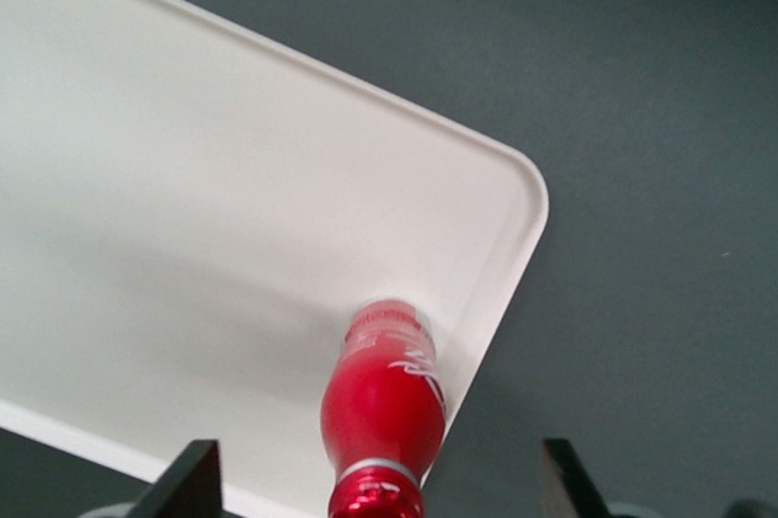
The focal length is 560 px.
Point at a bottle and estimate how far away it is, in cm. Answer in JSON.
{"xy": [384, 402], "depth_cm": 19.7}
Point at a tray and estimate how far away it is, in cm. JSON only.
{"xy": [178, 198], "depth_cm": 30.3}
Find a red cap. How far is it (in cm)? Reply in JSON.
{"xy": [375, 505], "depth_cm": 15.6}
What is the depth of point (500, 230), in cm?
31.3
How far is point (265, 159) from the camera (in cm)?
30.2
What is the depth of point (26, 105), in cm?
29.2
